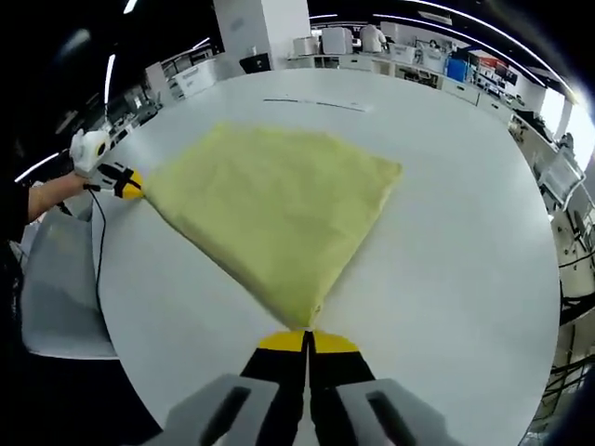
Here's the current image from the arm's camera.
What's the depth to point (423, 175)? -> 0.206 meters
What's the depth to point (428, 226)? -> 0.165 meters
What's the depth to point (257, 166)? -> 0.238 meters
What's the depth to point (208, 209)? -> 0.208 meters
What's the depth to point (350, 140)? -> 0.259 meters
